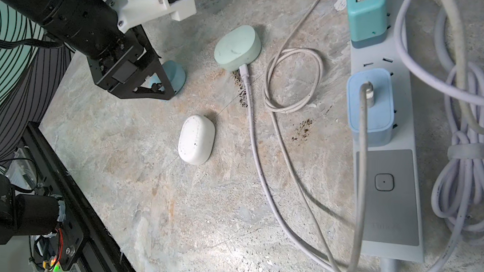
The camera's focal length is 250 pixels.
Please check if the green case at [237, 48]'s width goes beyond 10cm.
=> No.
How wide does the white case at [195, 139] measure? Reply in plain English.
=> Around 4.4cm across.
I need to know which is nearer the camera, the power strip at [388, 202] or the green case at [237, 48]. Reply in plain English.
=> The power strip.
